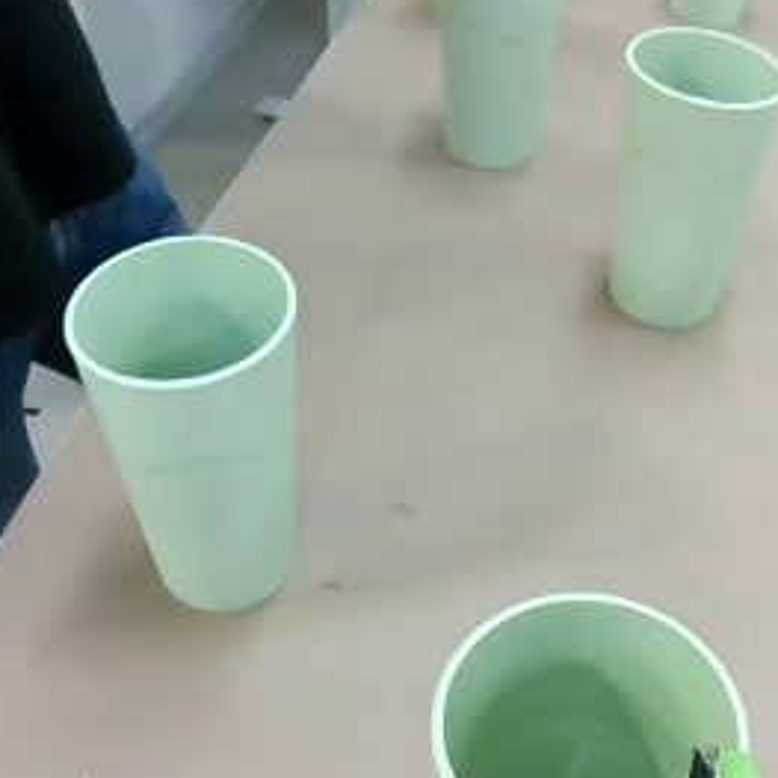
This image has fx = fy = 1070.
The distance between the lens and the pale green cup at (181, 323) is 44.5 centimeters.
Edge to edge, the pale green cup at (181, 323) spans 7.5 centimeters.
